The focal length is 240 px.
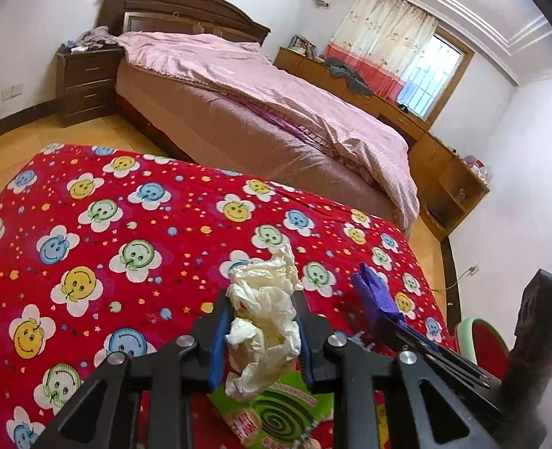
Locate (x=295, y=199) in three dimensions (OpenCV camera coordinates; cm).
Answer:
(2.4, -3.2, 29.3)

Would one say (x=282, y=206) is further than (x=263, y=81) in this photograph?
No

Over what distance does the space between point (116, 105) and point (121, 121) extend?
0.578 ft

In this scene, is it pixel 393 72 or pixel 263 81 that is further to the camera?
pixel 393 72

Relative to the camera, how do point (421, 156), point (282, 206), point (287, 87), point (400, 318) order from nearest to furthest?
1. point (400, 318)
2. point (282, 206)
3. point (287, 87)
4. point (421, 156)

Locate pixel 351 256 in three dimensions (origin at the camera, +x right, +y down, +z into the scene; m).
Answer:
(0.088, 0.036, 0.265)

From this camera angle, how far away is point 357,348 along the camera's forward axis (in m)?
0.073

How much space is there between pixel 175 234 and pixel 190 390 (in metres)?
0.146

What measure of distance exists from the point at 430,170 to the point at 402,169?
7.309 ft

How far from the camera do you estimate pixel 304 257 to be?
0.230 meters

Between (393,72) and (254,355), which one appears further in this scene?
(393,72)

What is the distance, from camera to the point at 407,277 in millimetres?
285

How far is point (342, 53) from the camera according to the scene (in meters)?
2.666

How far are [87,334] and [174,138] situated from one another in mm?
1136

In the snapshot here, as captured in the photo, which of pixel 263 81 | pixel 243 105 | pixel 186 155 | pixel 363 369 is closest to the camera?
pixel 363 369

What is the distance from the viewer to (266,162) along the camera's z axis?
33.90 inches

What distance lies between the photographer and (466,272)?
1.361 metres

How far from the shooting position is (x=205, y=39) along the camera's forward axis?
4.865ft

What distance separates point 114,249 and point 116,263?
0.012 meters

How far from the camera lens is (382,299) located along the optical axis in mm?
184

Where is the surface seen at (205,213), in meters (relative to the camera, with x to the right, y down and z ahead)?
(-0.066, -0.011, 0.217)

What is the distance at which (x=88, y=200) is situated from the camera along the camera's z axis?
0.545ft

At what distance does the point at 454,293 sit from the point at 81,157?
203.3cm
